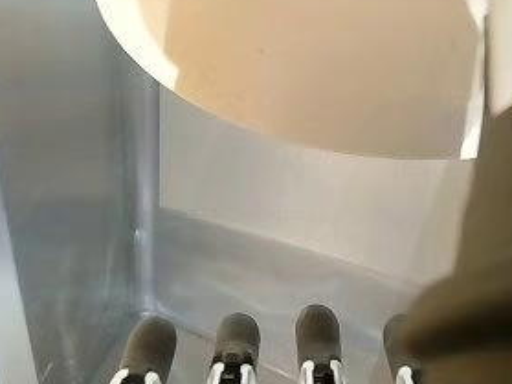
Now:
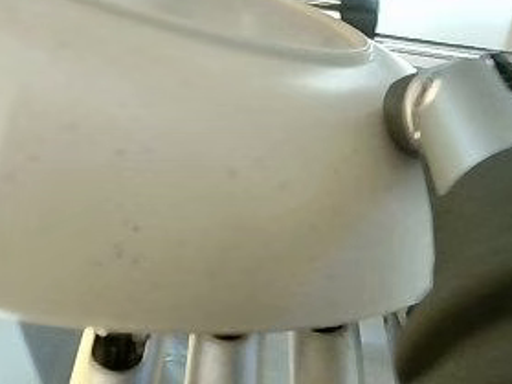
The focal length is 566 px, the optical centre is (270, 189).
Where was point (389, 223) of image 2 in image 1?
[370, 31]
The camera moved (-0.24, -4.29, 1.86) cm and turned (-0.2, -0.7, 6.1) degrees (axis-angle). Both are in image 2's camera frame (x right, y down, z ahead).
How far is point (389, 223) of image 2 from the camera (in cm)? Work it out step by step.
In image 1: (370, 31)
Lens distortion: small
Without the rotation = (370, 31) rotated by (0.2, 0.7, -6.1) degrees = (360, 18)
Parallax in y = 18 − 223 = -205 px
Pixels from centre = 18 − 189 = -171 px
Depth = (focal length × move down − pixels from centre × move ahead) / parallax = (566 × (-4.29) − (-171) × 1.86) / (-205) = (-2428.14 − (-318.06)) / (-205) = -2110.08 / (-205) = 10.3 cm
